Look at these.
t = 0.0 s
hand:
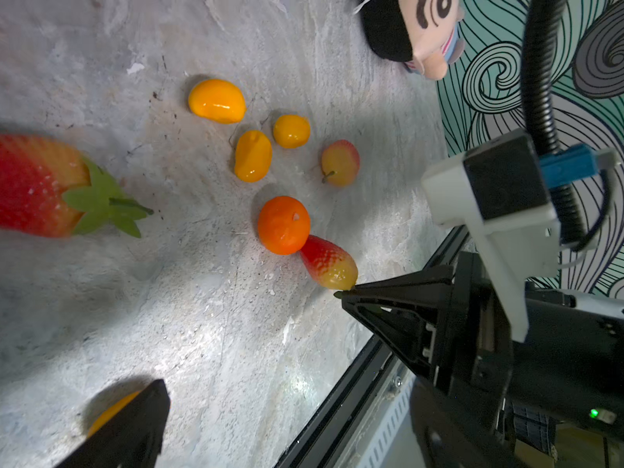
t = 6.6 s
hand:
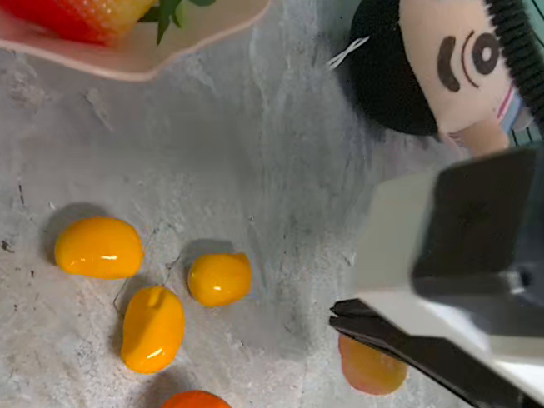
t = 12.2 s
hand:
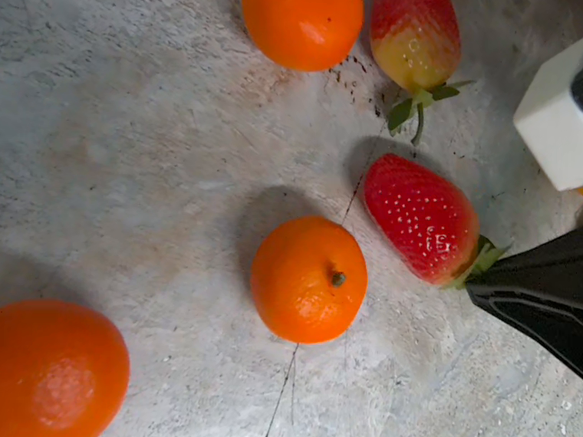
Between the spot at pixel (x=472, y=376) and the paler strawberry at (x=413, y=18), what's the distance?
15.8 centimeters
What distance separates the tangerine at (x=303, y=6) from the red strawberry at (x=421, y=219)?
8.7 centimeters
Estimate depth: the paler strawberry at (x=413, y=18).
19.2 centimeters
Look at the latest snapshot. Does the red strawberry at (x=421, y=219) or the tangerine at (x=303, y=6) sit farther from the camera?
the red strawberry
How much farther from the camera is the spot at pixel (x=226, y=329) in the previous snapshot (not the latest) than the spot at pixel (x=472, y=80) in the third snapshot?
4.1 centimeters
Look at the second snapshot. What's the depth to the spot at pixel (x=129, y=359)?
22.3 centimeters
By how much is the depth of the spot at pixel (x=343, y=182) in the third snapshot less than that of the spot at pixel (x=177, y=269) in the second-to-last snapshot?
5.8 centimeters
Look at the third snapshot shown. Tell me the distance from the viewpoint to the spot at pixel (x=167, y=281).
18.9 centimeters
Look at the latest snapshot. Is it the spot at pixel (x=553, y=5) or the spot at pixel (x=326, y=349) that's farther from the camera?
the spot at pixel (x=553, y=5)
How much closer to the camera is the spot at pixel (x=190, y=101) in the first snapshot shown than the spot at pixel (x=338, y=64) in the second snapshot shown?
26.9 centimeters
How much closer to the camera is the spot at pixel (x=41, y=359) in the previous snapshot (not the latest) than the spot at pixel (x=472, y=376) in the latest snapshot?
3.3 centimeters
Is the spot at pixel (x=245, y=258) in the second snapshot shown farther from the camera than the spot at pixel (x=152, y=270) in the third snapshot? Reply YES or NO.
YES
